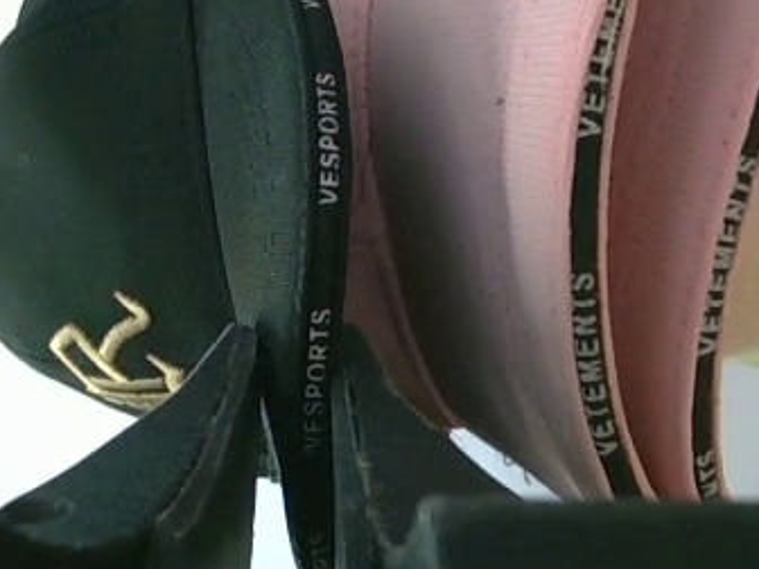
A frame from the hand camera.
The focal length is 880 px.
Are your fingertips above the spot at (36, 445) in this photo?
yes

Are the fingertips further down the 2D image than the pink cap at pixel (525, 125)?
yes

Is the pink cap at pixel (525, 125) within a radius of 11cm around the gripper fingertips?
yes

